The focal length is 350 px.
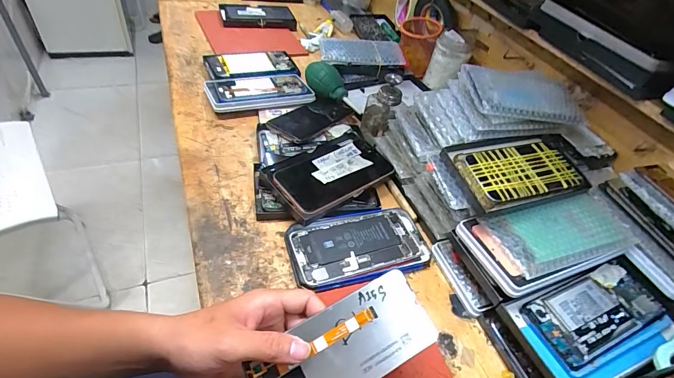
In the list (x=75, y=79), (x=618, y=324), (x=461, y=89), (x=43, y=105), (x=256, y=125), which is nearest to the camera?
(x=618, y=324)

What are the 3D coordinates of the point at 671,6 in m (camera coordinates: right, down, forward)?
(0.387, -0.211, 0.409)

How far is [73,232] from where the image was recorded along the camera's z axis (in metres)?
1.103

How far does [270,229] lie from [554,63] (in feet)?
1.634

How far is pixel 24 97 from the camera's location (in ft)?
4.410

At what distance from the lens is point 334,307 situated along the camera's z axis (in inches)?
12.31

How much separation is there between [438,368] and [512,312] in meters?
0.101

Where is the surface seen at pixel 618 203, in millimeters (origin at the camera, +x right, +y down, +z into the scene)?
(349, 18, 439)

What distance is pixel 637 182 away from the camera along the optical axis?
1.324 feet

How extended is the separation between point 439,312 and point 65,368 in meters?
0.365

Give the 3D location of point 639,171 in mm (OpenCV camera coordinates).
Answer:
(352, -20, 411)

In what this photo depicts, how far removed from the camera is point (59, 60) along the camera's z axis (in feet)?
5.030

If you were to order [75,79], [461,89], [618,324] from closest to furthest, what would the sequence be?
1. [618,324]
2. [461,89]
3. [75,79]

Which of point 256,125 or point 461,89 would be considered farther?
point 256,125

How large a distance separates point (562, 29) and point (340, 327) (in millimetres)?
467

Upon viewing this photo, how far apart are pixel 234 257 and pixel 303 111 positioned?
0.293 metres

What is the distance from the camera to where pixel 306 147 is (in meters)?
0.537

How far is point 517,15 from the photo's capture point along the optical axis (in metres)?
0.515

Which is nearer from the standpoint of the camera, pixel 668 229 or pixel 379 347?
pixel 379 347

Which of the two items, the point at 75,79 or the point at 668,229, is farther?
the point at 75,79

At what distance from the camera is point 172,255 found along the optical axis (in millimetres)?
1122

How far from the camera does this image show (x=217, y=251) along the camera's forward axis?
418 millimetres

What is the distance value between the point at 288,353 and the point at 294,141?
0.330m
